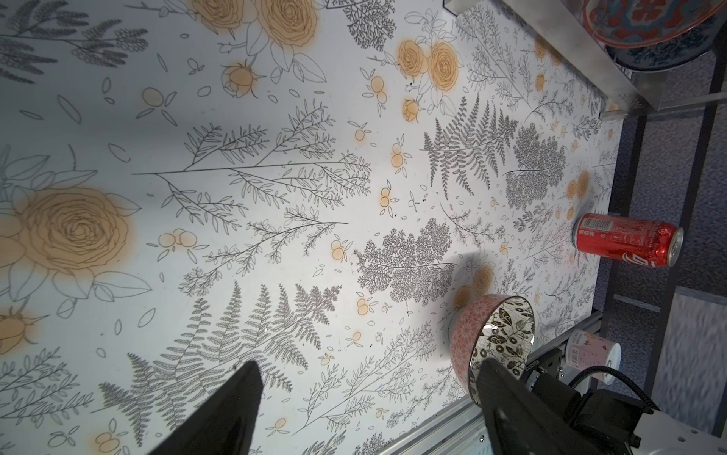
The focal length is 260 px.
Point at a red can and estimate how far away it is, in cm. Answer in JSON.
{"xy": [625, 243], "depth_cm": 38.5}
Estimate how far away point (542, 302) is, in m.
0.429
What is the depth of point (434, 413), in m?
0.322
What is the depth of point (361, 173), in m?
0.218
